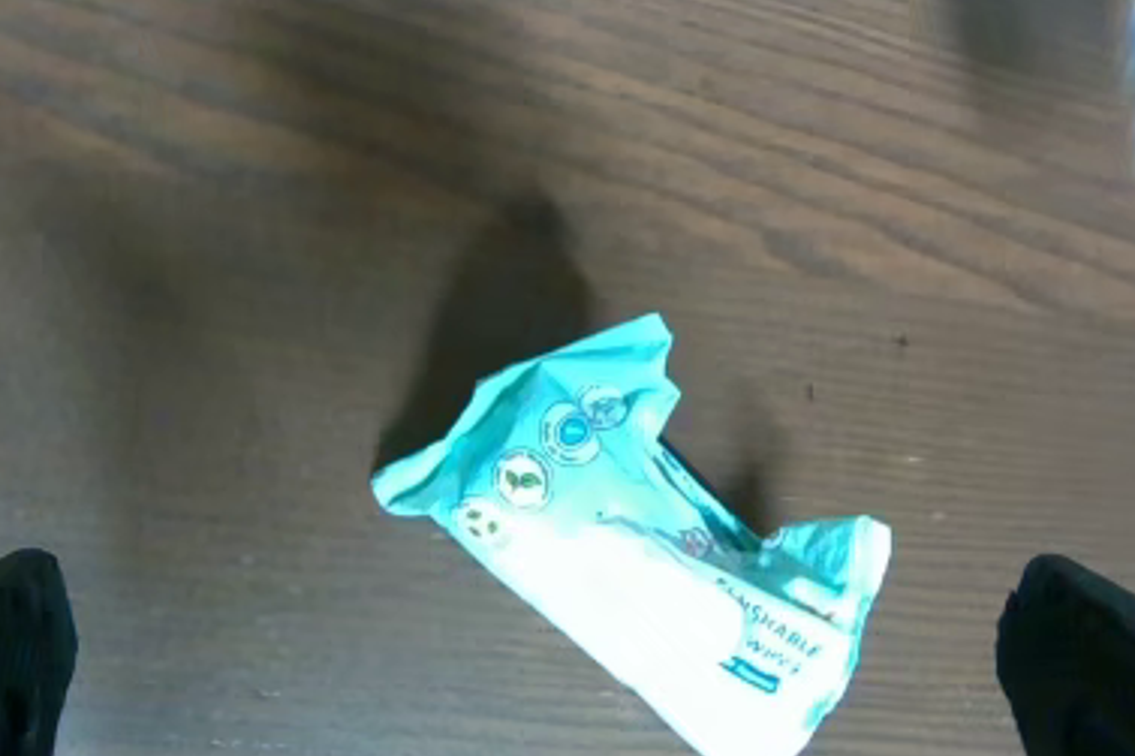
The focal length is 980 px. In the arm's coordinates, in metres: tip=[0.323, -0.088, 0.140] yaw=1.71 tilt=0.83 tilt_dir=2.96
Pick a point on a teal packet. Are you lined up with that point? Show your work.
Teal packet: at (715, 612)
Spot straight below the gripper: (319, 597)
Offset right in the picture ≈ 0.078 m
Offset up in the picture ≈ -0.002 m
Picture right, in the arm's axes = (cos(yaw), sin(yaw)) = (cos(1.71), sin(1.71)) = (-0.139, 0.990)
Picture up, in the arm's axes = (-sin(yaw), cos(yaw)) = (-0.990, -0.139)
Move = offset right * picture right + offset up * picture up = 0.078 * (-0.139, 0.990) + (-0.002) * (-0.990, -0.139) = (-0.009, 0.077) m
New position = tip + move = (0.323, -0.088) + (-0.009, 0.077) = (0.314, -0.011) m
Length of the move = sqrt((-0.009)^2 + 0.077^2) = 0.078 m
Lined up (within 0.02 m)? 0.078 >= 0.02, so no
